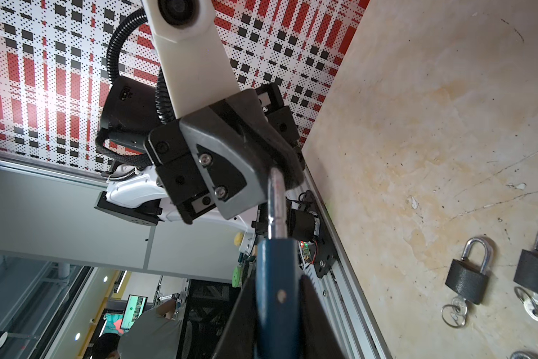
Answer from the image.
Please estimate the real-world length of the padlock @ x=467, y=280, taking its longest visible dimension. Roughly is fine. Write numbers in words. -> Sixty millimetres.
